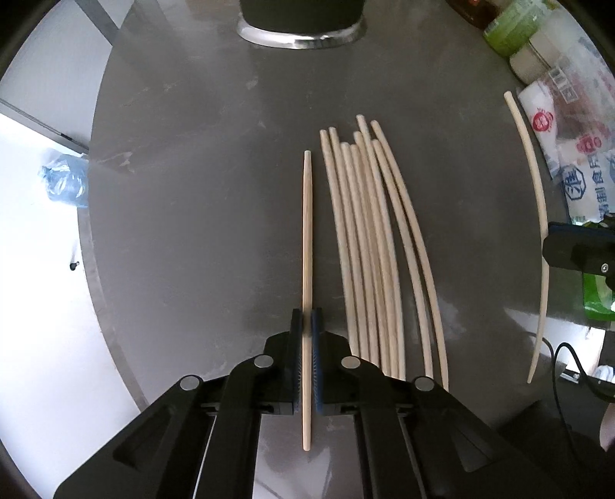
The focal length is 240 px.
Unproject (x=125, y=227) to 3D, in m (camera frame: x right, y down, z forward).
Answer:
(-0.127, -0.020, 0.127)

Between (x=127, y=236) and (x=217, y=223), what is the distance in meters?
0.07

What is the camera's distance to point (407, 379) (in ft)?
0.43

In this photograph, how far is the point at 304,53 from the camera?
0.434 feet

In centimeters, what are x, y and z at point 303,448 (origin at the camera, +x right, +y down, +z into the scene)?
(-0.4, 13.7, 12.9)

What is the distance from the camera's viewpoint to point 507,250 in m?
0.14

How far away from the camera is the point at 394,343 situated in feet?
0.42

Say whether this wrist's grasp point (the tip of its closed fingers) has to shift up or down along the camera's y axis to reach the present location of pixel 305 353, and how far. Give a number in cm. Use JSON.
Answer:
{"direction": "down", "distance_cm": 2.0}

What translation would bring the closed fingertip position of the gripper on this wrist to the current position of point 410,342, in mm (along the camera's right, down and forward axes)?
(63, 19, 1)

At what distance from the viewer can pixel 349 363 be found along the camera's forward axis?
0.258ft

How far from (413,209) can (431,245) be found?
0.03 metres

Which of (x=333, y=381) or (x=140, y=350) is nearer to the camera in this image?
(x=333, y=381)

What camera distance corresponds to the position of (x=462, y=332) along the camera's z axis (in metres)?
0.13

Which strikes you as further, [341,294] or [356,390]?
[341,294]

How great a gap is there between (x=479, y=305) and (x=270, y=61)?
23.6cm

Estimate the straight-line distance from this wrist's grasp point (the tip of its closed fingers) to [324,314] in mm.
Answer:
10

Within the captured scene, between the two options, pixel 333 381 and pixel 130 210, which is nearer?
pixel 333 381

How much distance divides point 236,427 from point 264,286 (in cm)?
8.5

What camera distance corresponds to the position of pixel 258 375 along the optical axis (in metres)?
0.07

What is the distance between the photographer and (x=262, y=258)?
130 mm

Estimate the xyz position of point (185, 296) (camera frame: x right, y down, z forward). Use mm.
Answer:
(-74, 24, 128)

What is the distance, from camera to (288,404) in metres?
0.07

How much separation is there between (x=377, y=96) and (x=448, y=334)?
6.72 inches

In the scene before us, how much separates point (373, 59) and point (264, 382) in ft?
0.72

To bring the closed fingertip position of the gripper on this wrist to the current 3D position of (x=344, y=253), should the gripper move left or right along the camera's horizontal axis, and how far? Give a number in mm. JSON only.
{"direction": "right", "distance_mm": 20}
